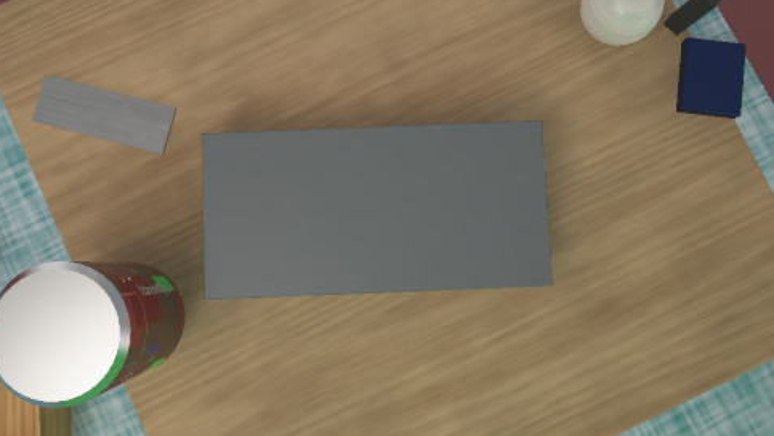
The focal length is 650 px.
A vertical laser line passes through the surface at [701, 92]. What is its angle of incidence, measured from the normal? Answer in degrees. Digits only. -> 0
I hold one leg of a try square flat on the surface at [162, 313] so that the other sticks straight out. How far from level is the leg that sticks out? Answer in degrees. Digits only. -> 0
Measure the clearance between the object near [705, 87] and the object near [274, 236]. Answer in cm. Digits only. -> 11
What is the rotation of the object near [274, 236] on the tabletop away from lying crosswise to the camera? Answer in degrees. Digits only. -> 2
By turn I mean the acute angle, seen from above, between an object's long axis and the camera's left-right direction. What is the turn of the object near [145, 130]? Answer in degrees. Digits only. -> 14
